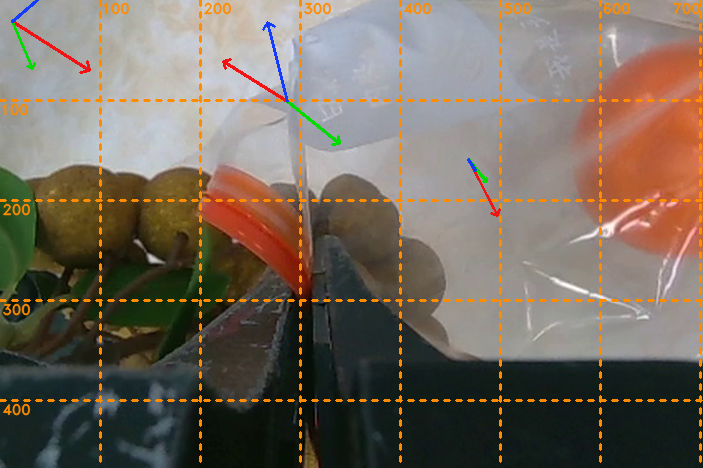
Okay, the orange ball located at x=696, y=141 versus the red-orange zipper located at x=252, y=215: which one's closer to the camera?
The red-orange zipper

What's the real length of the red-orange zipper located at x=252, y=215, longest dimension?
About 2.4 cm

